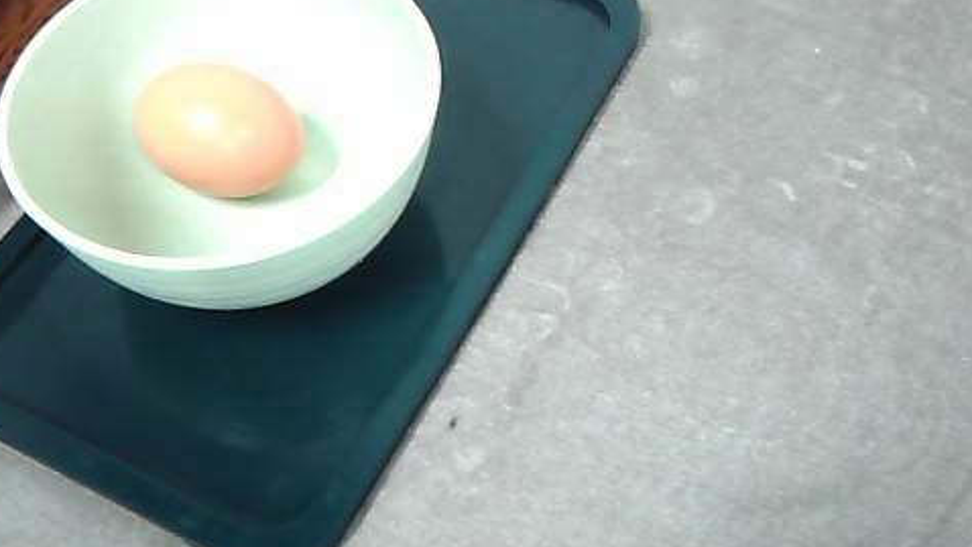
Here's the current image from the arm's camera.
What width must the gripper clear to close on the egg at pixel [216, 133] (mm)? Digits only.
53
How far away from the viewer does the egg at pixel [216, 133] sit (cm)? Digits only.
28.9
